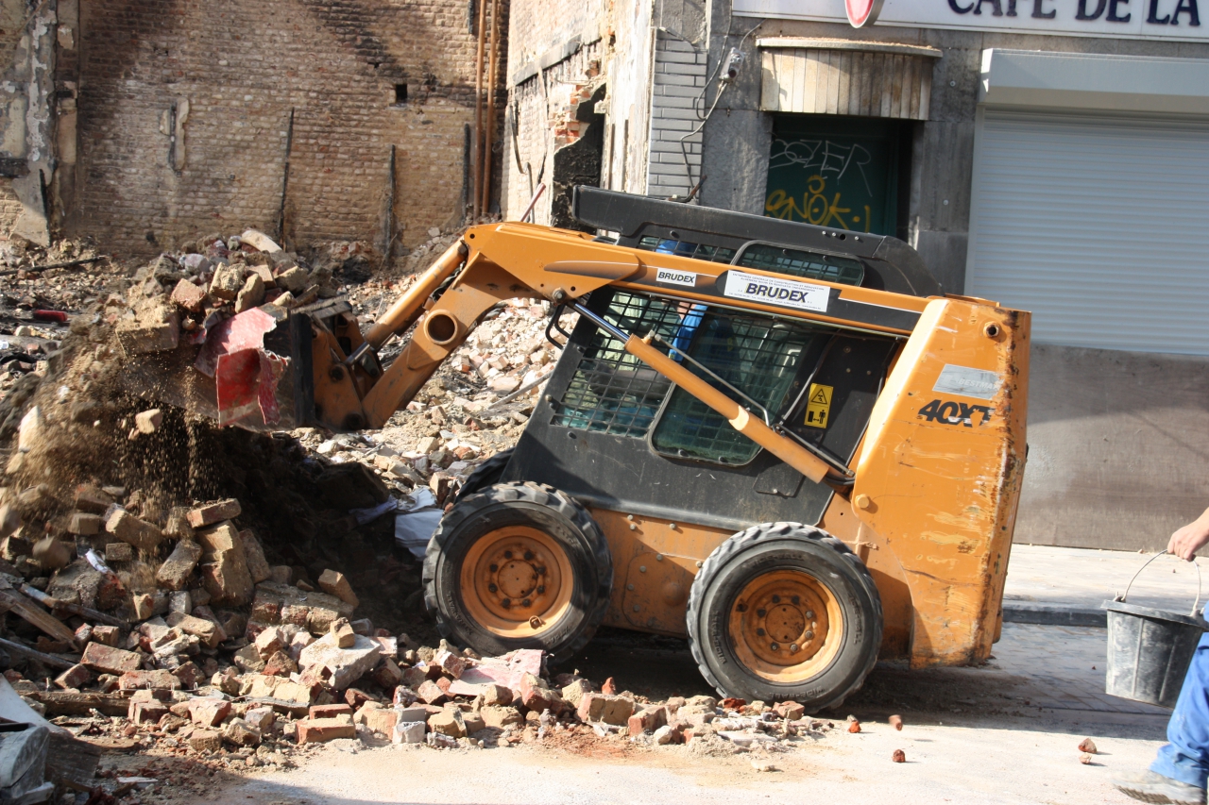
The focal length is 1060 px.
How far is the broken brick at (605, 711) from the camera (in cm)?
459.4
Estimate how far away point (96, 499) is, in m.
5.254
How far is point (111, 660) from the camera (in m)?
4.547
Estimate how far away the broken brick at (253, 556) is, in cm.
531.2
